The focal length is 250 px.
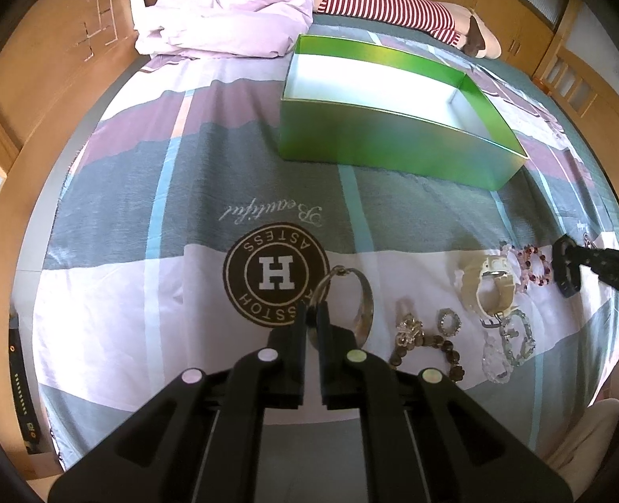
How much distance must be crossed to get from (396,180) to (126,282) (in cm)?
27.5

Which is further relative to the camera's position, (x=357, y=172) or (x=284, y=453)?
(x=357, y=172)

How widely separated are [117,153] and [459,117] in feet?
1.663

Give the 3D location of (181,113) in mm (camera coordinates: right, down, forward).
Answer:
(-171, -182, 255)

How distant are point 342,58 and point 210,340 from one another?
386 mm

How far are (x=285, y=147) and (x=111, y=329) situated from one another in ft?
0.753

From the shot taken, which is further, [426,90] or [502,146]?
[426,90]

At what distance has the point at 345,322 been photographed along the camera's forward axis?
17.4cm

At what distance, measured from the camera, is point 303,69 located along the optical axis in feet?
0.959

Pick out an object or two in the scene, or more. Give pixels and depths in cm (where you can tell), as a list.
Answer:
- open green box (394, 109)
- striped bedspread (215, 184): 20.8 cm
- brown bead bracelet (441, 353)
- crumpled pink quilt (227, 22)
- white bracelet (490, 285)
- silver metal bangle (364, 301)

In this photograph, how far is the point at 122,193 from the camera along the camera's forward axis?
0.663 ft

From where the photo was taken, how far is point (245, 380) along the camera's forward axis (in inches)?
2.47

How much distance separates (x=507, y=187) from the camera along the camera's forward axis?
253 mm

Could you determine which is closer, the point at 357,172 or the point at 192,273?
the point at 192,273

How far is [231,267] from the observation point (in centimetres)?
18.2

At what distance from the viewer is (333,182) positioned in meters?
0.222

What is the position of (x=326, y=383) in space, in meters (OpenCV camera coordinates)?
(0.005, 0.041, 0.068)

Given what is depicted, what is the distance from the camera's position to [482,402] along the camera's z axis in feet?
0.488
